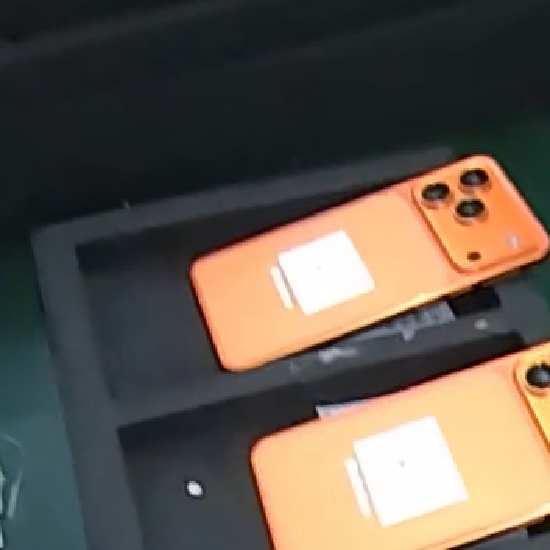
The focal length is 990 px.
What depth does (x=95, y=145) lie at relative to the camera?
1.714 feet

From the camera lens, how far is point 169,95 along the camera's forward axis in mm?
525

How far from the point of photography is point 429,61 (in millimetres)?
551

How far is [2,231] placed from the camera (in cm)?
52.4

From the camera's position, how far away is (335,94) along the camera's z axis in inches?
21.32

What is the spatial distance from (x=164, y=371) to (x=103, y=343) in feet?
0.122

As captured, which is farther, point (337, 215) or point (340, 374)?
point (337, 215)

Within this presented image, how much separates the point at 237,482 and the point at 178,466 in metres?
0.027

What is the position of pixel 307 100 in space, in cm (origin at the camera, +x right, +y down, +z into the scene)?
(1.8, -9.2, 53.9)

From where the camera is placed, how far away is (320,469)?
404 millimetres

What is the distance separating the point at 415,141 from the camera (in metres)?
0.544

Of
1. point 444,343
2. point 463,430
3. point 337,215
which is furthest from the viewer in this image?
point 337,215

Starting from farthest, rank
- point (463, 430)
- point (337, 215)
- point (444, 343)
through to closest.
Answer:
1. point (337, 215)
2. point (444, 343)
3. point (463, 430)

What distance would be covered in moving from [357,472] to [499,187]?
17.0 centimetres

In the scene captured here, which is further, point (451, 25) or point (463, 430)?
point (451, 25)

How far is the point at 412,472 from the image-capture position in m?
0.394

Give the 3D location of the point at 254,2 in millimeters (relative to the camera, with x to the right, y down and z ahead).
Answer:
(-9, -136, 521)

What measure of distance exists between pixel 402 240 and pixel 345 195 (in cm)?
4.9

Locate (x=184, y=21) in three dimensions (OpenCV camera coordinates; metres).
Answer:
(-0.043, -0.124, 0.514)

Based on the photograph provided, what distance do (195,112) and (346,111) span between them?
81 mm

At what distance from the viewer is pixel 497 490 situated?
0.380m

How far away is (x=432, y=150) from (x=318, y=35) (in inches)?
3.34
